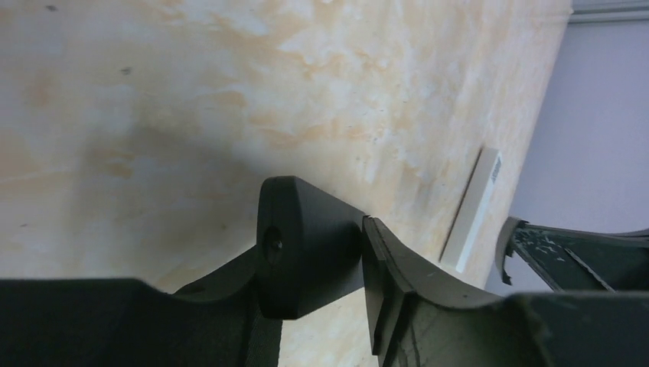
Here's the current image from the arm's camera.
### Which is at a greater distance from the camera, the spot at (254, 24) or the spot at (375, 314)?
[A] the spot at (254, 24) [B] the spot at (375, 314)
A

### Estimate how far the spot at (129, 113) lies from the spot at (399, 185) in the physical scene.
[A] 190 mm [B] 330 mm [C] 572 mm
A

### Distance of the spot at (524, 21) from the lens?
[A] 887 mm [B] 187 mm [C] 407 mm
C

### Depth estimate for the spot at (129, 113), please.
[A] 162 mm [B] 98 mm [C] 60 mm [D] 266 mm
B

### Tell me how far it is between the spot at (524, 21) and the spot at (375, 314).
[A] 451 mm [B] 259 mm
A

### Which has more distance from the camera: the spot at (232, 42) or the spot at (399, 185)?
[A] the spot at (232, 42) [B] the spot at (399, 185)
B

